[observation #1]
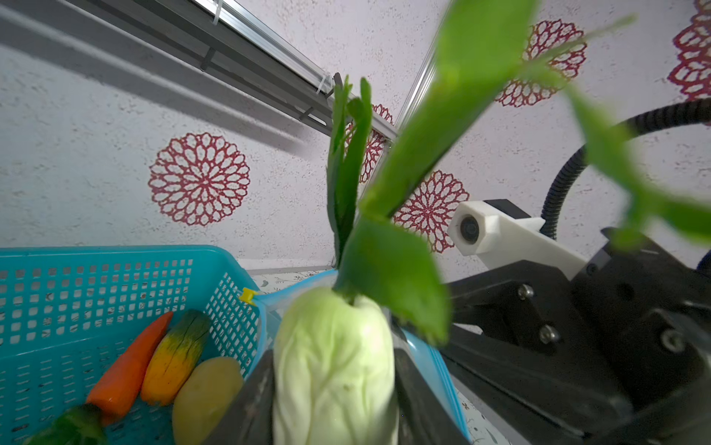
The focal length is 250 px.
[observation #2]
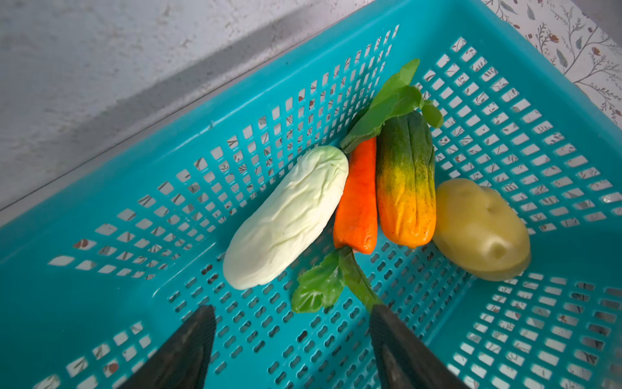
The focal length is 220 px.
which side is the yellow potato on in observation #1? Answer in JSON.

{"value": "left"}

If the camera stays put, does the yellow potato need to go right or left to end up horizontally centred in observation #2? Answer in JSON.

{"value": "left"}

